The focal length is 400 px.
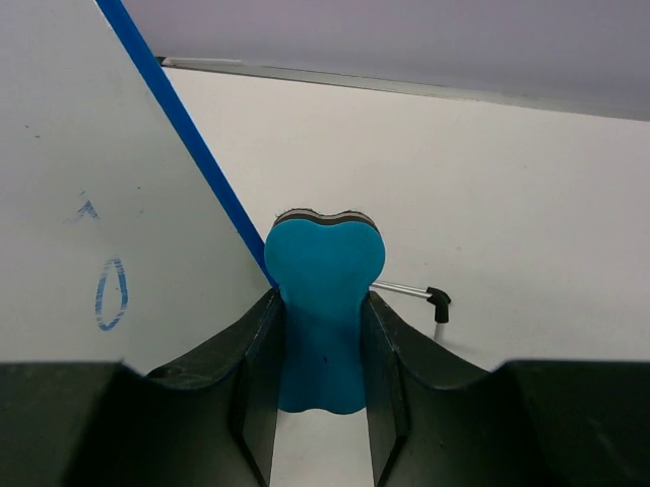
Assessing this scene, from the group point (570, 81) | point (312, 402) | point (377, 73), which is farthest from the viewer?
point (377, 73)

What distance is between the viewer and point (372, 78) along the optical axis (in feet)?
1.98

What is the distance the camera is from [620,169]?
0.43 meters

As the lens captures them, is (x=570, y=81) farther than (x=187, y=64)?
No

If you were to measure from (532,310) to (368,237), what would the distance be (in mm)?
324

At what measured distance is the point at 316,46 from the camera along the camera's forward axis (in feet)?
1.98

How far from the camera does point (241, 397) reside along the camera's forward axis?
0.07 meters

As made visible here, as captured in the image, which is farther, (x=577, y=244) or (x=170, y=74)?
(x=170, y=74)

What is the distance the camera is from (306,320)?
129 millimetres

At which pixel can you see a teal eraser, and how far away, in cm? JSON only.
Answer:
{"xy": [323, 289], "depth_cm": 12.8}

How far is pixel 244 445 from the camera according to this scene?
72mm

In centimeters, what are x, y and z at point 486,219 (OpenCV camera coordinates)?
(18.0, -2.5, 43.8)

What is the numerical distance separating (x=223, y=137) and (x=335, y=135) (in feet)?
0.58

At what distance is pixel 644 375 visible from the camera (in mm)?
34

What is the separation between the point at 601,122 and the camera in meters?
0.46

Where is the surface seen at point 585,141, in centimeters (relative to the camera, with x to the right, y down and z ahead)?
(30.2, -11.6, 45.4)

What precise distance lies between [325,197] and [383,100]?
0.570 ft

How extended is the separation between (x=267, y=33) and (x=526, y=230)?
48.1 cm
